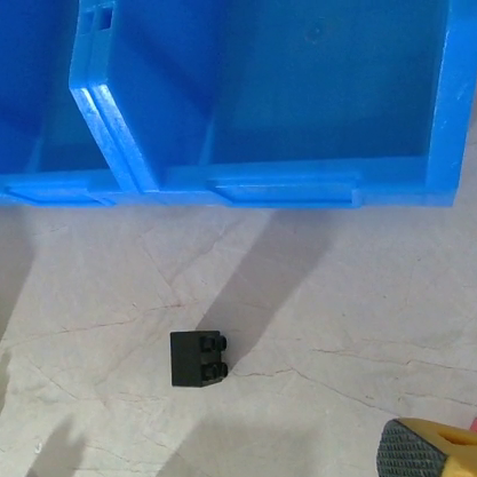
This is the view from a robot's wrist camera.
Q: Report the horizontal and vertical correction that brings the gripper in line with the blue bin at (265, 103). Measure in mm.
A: 55 mm to the right, 46 mm up
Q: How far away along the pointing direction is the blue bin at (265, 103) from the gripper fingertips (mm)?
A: 229 mm
